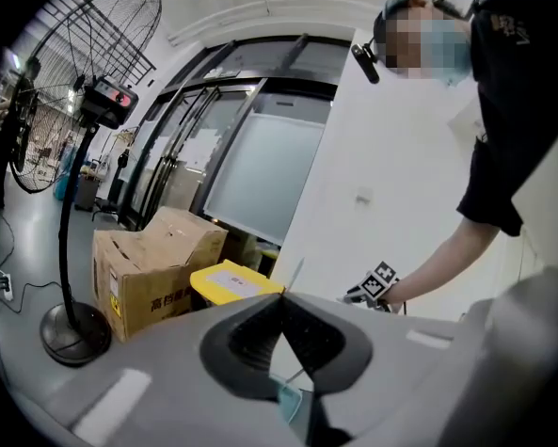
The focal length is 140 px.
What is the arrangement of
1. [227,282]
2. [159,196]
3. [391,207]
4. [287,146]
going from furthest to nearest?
[159,196]
[287,146]
[391,207]
[227,282]

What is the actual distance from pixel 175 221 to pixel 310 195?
884 millimetres

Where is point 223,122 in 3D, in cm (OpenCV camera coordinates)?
(-64.8, -119.4, 140.8)

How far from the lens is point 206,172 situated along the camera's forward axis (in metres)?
1.274

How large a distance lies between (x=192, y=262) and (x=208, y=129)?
157.5cm

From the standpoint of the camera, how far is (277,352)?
587mm

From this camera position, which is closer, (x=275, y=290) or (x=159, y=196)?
(x=275, y=290)

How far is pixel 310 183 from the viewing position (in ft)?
2.739

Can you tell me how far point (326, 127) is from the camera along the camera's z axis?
33.74 inches

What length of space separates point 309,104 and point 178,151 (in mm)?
1686

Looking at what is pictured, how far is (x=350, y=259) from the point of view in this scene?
0.773 meters

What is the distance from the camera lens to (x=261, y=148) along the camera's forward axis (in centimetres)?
129.9

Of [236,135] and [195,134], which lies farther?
[195,134]

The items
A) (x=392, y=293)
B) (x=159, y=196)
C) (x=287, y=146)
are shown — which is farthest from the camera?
(x=159, y=196)

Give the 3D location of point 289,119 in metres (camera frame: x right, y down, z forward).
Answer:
(0.111, -1.087, 1.283)

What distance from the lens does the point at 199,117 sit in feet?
4.875

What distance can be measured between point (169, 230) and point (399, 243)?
1462 millimetres

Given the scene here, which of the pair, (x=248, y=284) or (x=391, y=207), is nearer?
(x=248, y=284)

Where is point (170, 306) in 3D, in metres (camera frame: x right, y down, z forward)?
(-0.622, 0.478, 0.625)

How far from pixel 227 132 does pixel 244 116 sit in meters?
0.266

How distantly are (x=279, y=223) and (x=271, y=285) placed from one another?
0.593 metres

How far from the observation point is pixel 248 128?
1.356 meters

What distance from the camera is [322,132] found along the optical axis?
3.932 feet
